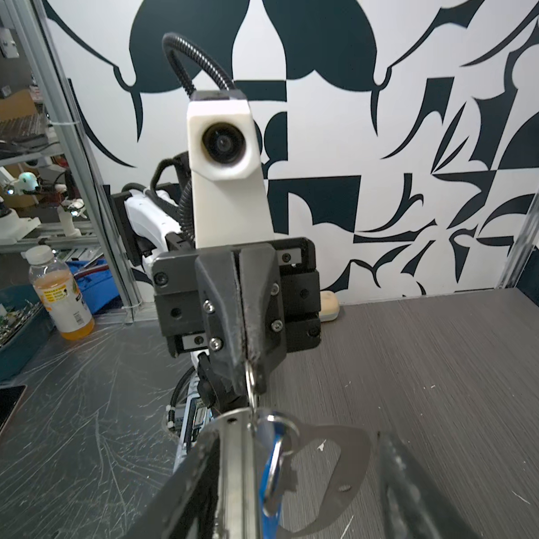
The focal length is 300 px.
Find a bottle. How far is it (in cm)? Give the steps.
Location: (51, 277)
Opposite edges: (34, 247), (83, 337)
Apparent size = sqrt((83 - 34)^2 + (337 - 247)^2) = 102 px
True size: about 19.8 cm
Depth = focal length * true size / apparent size = 300 * 19.8 / 102 = 58.2 cm
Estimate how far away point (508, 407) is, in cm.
54.8
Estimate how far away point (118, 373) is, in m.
0.594
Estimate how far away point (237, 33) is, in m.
0.510
